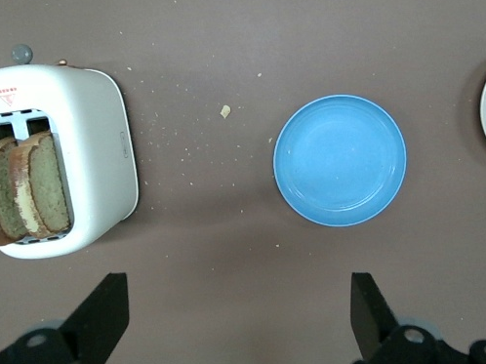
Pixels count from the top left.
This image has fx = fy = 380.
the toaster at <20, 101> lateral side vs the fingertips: left
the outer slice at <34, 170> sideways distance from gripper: left 220 millimeters
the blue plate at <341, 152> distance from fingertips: 435 millimeters
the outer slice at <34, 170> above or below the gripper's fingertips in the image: above
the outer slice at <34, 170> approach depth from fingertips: 213 millimeters
